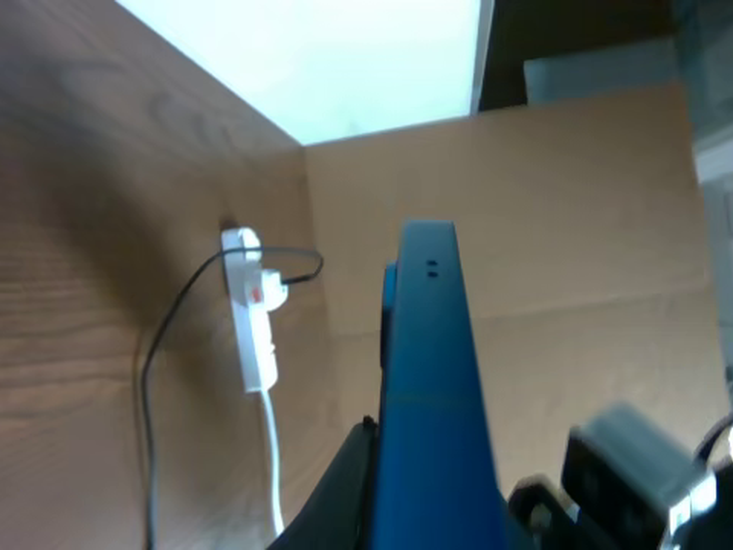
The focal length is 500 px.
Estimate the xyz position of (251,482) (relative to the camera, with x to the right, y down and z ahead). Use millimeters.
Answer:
(-139, 251, 616)

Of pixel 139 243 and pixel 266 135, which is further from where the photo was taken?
pixel 266 135

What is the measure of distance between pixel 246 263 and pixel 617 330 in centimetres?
71.2

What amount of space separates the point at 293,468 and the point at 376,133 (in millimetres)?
659

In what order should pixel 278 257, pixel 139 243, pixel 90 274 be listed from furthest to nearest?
pixel 278 257
pixel 139 243
pixel 90 274

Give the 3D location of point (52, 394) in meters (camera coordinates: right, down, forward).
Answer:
(-0.211, 0.081, 0.354)

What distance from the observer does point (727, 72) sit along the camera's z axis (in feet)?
8.478

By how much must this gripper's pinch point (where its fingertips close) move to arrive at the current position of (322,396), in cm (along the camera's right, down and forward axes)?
(-9.0, 19.9, 87.1)

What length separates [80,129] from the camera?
416 mm

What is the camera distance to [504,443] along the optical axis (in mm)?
984

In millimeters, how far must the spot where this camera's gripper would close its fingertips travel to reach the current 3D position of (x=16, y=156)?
372

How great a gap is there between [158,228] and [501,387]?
0.728 metres

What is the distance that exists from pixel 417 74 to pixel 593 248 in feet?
1.572

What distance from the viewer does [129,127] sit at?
48.1cm

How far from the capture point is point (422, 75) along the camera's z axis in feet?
2.497

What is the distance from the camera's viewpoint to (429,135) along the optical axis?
100.5 centimetres

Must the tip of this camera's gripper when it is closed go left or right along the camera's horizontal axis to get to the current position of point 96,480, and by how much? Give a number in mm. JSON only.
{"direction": "left", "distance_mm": 205}

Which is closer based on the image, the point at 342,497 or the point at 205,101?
the point at 342,497

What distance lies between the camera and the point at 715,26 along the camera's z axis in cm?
264.9

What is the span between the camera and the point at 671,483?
14.1 cm

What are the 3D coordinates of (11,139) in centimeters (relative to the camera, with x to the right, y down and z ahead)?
(-23.5, -9.0, 35.1)

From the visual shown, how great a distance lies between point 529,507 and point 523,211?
821 mm

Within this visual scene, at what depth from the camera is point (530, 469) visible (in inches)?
38.26

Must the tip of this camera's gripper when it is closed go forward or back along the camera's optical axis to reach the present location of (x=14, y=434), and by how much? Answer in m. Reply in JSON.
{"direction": "forward", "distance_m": 0.228}

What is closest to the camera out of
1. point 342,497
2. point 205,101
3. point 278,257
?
point 342,497

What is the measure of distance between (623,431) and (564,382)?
0.864 m

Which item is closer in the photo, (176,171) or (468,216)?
(176,171)
